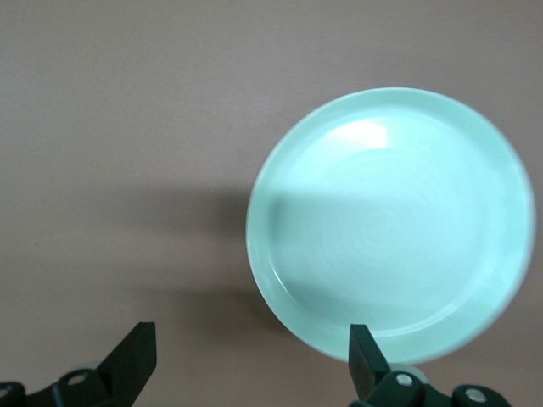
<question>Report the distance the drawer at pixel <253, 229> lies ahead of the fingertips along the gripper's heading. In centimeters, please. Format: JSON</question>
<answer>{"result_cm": null}</answer>
<question>Give a pixel on a green plate, and its distance along the optical axis in centimeters. Format: JSON</question>
<answer>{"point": [390, 220], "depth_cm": 22.9}</answer>
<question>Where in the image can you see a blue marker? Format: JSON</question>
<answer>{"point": null}</answer>
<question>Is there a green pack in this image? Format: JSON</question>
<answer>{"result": false}</answer>
